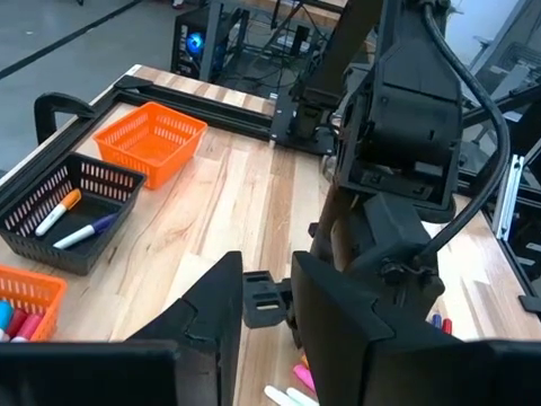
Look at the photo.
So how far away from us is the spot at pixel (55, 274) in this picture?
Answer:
379 millimeters
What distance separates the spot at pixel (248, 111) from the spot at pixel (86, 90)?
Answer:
2065 millimeters
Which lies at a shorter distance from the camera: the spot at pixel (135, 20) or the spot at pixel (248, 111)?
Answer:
the spot at pixel (248, 111)
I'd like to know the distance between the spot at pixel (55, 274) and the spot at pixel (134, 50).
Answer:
3119 millimeters
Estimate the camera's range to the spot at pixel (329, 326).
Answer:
77 millimeters
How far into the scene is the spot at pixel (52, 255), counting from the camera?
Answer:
359 millimeters
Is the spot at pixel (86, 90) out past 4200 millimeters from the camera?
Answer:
no
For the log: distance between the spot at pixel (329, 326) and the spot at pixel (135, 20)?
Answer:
4185 millimeters
